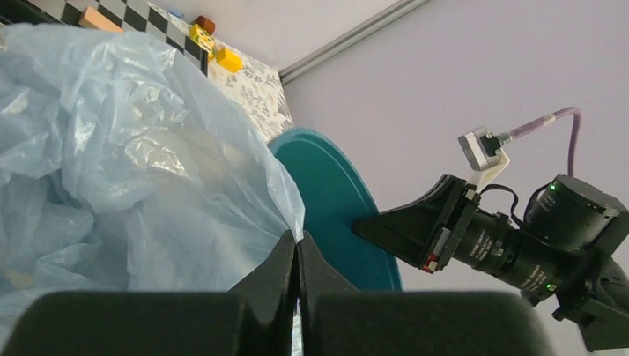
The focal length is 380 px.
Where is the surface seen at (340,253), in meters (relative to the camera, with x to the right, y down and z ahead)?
(0.028, 0.083, 0.419)

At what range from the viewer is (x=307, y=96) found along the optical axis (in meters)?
1.015

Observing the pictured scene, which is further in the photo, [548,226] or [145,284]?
[548,226]

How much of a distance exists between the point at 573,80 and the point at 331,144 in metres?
0.634

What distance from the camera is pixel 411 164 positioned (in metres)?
0.873

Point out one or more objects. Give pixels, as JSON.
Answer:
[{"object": "film", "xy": [96, 173]}]

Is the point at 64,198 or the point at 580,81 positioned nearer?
the point at 64,198

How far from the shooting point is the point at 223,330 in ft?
0.110

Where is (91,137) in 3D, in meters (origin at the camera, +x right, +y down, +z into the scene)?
(-0.101, -0.018, 0.167)

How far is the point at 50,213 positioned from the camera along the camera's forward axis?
17.9cm

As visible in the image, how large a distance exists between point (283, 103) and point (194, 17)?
0.980 feet

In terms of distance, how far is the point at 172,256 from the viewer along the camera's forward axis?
17.3cm

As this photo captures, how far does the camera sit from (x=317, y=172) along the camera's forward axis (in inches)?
14.69

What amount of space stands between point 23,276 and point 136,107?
10.4 cm

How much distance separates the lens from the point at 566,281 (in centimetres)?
36.6

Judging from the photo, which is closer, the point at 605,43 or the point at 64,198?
the point at 64,198

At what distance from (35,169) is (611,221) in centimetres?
42.9

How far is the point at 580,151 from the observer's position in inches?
28.52
